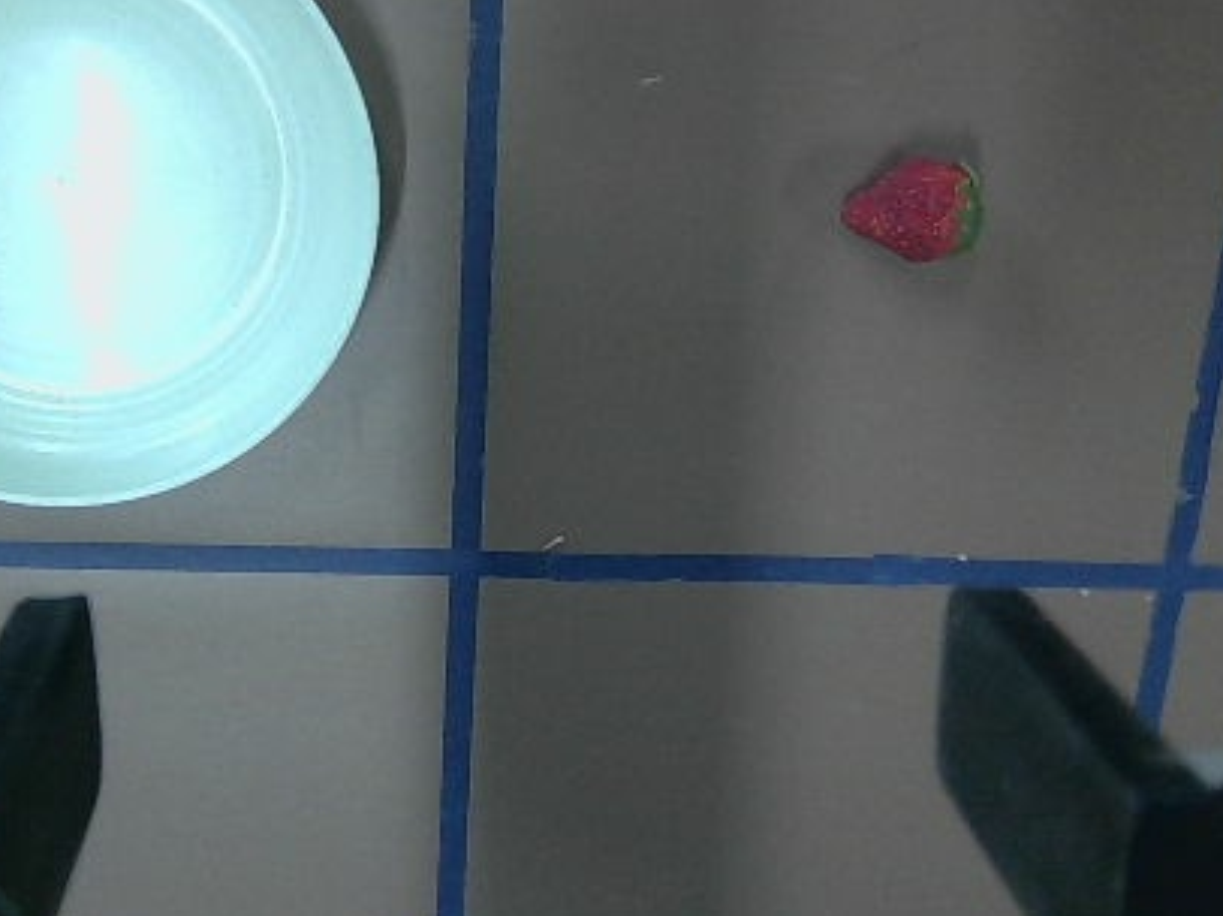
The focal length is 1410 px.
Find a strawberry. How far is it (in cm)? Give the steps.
Location: (917, 209)
Endpoints: (841, 209), (980, 209)
Apparent size = 980 − 841 = 139 px
True size ≈ 4.0 cm
Depth = focal length × true size ÷ apparent size = 1410 × 4.0 ÷ 139 = 40.6 cm
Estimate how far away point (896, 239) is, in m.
0.418
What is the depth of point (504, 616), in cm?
47.6
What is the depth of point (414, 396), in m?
0.455
